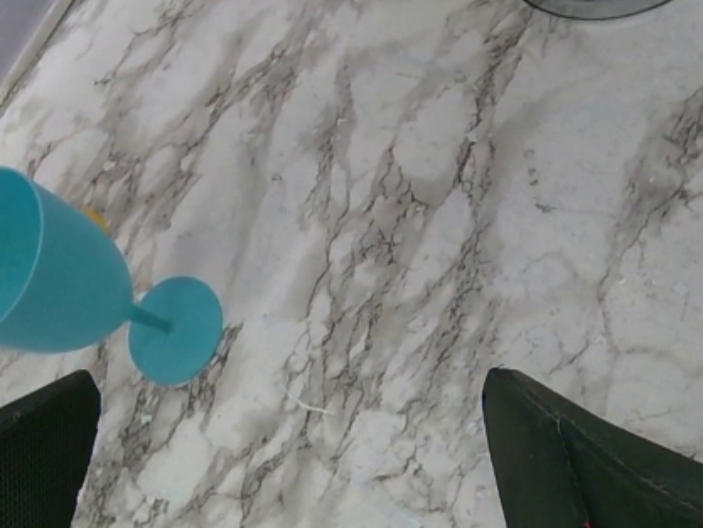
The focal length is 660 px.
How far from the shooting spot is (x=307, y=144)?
45.5 centimetres

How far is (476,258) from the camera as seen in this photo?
1.280 ft

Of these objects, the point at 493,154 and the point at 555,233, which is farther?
the point at 493,154

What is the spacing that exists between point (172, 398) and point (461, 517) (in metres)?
0.20

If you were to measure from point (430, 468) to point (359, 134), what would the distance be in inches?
8.58

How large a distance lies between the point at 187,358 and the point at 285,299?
7.7 centimetres

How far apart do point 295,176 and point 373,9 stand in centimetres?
13.2

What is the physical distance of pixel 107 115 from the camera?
1.743 ft

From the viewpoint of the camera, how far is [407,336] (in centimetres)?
38.9

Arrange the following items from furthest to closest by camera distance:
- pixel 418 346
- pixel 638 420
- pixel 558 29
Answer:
pixel 558 29 → pixel 418 346 → pixel 638 420

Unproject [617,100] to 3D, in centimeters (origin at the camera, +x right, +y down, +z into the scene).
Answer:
(15.3, -9.4, 39.2)

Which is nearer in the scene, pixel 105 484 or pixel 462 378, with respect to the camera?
pixel 462 378

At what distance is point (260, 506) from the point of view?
1.264ft

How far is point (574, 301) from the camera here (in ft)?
1.19

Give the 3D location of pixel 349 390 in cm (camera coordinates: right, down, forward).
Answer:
(-0.1, 7.5, 39.0)

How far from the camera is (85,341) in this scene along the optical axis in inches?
13.15

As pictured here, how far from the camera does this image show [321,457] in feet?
1.26
